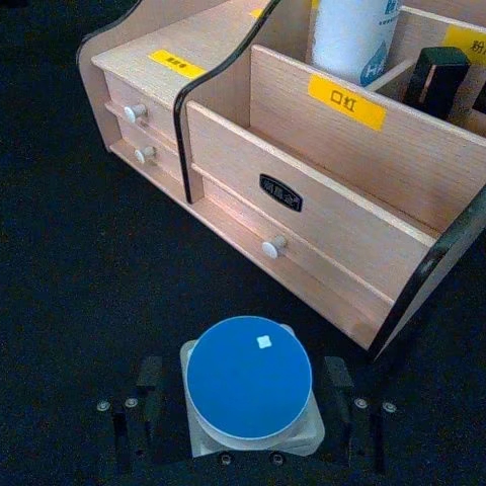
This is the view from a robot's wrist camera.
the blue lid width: 5.2 cm
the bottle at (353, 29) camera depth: 20.9 cm
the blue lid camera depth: 16.5 cm
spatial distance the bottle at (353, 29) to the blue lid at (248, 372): 18.1 cm
